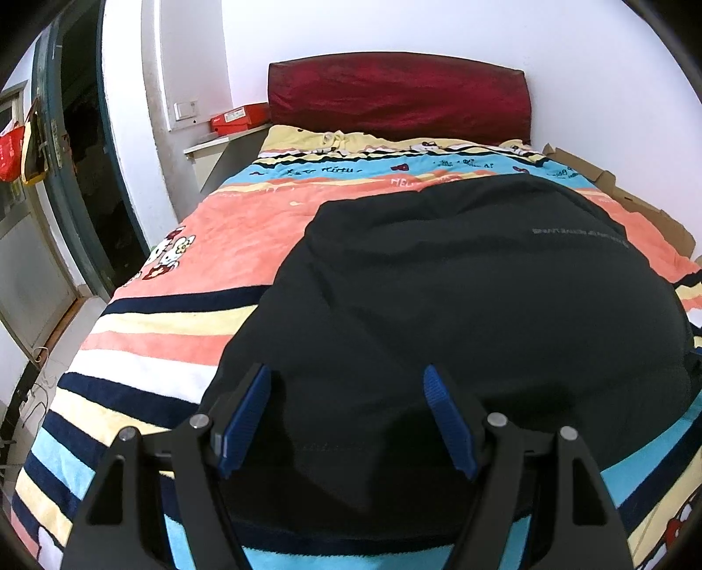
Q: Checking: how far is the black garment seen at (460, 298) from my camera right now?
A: Depth: 15.7 cm.
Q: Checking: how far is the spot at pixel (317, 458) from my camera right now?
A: Depth: 10.3 cm.
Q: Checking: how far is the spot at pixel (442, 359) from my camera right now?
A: Depth: 13.4 cm.
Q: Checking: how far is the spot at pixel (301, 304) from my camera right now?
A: Depth: 17.6 cm.
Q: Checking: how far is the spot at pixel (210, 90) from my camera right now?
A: Depth: 97.0 cm.
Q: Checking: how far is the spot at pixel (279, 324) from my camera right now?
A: Depth: 16.2 cm.
